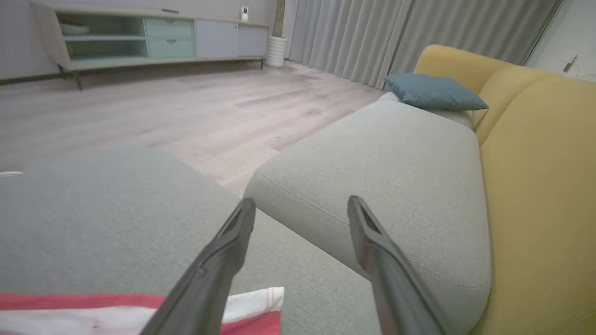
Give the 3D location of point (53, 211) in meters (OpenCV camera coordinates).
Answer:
(-0.351, 0.036, 0.313)

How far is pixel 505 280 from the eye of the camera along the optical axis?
409 mm

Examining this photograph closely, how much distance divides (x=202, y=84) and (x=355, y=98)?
1.59 metres

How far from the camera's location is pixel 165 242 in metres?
0.30

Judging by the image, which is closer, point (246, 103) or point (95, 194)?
point (95, 194)

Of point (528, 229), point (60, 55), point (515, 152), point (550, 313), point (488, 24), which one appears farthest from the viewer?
point (488, 24)

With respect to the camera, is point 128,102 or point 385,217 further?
point 128,102

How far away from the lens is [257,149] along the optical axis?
4.259ft

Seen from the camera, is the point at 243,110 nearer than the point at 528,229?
No

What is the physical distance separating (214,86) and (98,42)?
0.86 m

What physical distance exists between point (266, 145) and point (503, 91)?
4.289ft

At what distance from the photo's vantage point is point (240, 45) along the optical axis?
246.0cm

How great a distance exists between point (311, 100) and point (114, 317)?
2.27 meters

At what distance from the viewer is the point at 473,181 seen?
0.67 m

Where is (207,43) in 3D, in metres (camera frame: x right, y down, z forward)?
(-0.864, -1.358, 2.149)

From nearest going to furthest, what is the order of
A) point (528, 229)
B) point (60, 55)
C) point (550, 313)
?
point (550, 313) → point (528, 229) → point (60, 55)

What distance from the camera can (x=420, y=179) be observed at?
1.934ft

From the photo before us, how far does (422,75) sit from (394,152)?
1.13 m

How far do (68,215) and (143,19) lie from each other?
6.657 ft

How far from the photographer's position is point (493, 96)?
128.9cm

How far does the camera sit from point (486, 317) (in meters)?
0.41

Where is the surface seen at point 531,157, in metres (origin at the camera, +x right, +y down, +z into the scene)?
(0.603, -0.076, 0.570)

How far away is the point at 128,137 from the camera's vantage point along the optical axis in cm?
118.0
